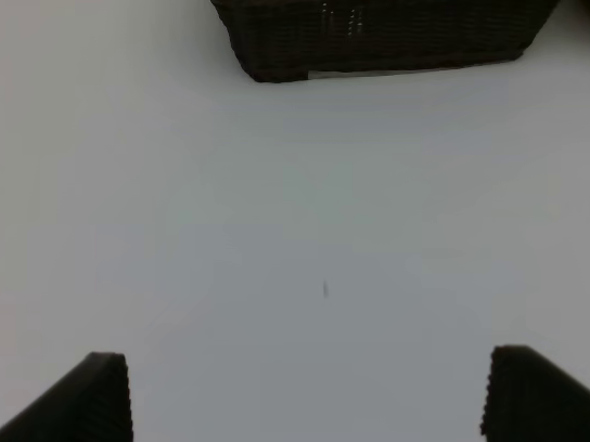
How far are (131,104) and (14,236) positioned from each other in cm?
14.2

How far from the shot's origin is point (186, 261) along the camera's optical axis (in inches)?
17.56

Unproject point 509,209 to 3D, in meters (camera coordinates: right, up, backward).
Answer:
(0.152, 0.008, -0.473)

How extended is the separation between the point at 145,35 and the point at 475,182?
31.0cm

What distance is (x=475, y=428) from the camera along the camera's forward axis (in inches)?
15.05

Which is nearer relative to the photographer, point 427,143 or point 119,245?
point 119,245

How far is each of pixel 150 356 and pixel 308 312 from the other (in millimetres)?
102

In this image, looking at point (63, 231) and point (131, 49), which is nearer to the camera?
point (63, 231)

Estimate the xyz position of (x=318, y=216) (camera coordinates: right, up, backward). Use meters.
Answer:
(0.017, 0.003, -0.469)

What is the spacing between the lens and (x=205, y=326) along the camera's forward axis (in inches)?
16.49

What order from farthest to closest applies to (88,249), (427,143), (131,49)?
(131,49), (427,143), (88,249)

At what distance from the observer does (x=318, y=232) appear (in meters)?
0.461

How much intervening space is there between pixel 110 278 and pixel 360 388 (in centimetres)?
17.8

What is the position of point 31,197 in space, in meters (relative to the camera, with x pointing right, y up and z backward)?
(-0.190, 0.017, -0.476)

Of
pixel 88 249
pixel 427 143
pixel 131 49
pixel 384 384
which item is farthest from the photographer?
pixel 131 49

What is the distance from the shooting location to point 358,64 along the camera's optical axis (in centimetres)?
54.1

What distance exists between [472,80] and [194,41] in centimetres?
23.9

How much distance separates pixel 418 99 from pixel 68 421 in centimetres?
48.4

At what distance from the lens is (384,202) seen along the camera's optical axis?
476mm

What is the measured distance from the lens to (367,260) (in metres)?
0.448

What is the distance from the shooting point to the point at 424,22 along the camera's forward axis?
50.4cm

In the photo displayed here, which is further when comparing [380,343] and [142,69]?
[142,69]

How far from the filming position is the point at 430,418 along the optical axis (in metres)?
0.386
